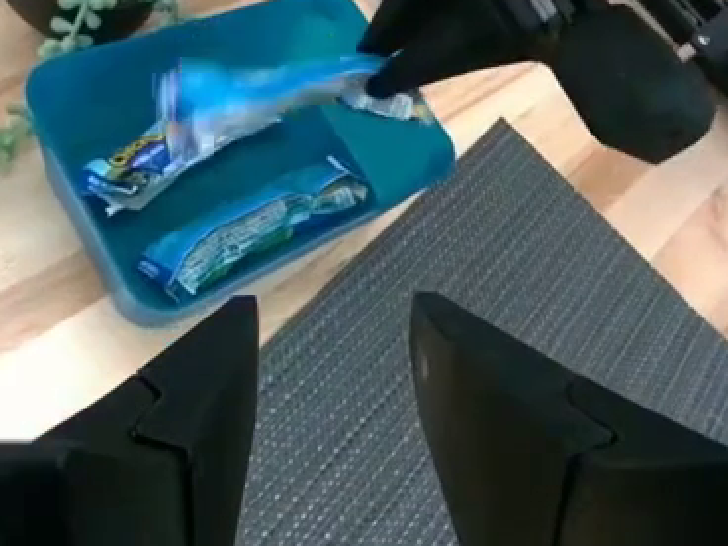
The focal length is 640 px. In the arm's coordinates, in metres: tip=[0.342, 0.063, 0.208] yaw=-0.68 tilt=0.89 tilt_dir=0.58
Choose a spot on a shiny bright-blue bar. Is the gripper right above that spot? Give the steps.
Shiny bright-blue bar: pixel (240, 95)
Going straight down, the gripper lands at: (137, 466)
Error right in the picture ≈ 0.013 m
Error up in the picture ≈ 0.137 m
Picture right, in the arm's axes = (cos(yaw), sin(yaw)) = (cos(-0.68), sin(-0.68)) = (0.778, -0.629)
Picture up, in the arm's axes = (-sin(yaw), cos(yaw)) = (0.629, 0.778)
Move = error right × picture right + error up × picture up = 0.013 × (0.778, -0.629) + 0.137 × (0.629, 0.778) = (0.096, 0.098) m
Goal = tip + move = (0.342, 0.063) + (0.096, 0.098) = (0.438, 0.161) m
Length of the move = √(0.096² + 0.098²) = 0.137 m
Lined up (within 0.02 m)? 0.137 ≥ 0.02, so no
